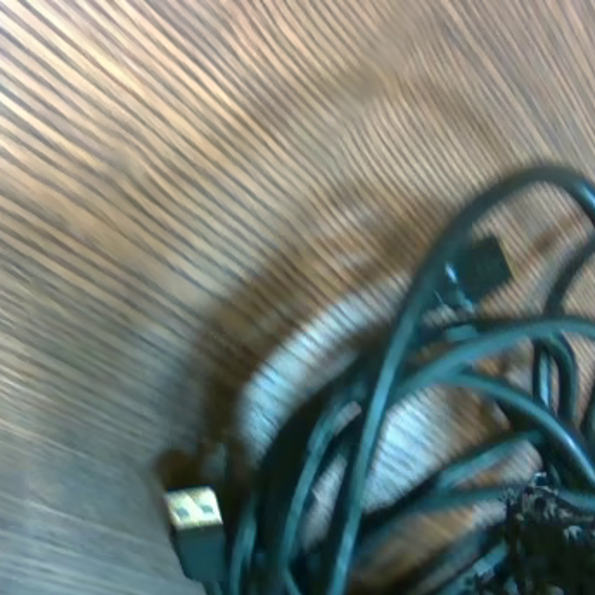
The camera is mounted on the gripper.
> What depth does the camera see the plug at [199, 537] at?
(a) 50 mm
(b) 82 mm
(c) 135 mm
c
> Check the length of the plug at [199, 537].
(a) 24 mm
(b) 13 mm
a
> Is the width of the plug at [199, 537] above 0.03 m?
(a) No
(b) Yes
a
